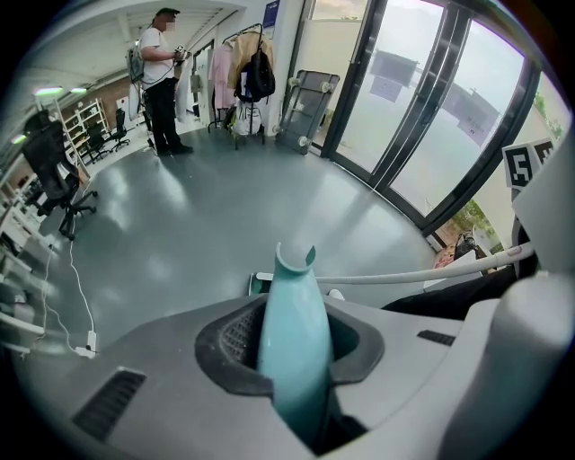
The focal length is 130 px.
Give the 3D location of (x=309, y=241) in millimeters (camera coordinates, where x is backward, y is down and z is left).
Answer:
(-948, 83, -149)

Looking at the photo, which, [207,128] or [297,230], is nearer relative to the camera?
[297,230]

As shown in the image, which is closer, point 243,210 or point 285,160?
point 243,210

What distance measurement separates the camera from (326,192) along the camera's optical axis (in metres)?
1.331

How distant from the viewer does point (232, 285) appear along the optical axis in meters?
0.685

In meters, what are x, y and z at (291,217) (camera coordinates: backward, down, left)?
(-1.045, -0.090, -0.024)

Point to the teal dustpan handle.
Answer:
[289, 306]

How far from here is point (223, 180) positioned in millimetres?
1176

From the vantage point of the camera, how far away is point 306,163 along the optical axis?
163.6 centimetres

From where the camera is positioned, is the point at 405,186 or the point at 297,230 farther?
the point at 405,186

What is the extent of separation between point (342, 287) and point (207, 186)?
4.438 ft

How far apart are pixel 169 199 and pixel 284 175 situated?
111.8cm

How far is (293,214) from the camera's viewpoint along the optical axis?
106.9 centimetres

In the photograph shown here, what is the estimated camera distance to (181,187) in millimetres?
1035

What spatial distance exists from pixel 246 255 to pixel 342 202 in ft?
3.371

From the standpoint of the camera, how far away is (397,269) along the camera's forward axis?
939 mm

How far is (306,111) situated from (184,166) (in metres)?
1.722

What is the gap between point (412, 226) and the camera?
1334mm
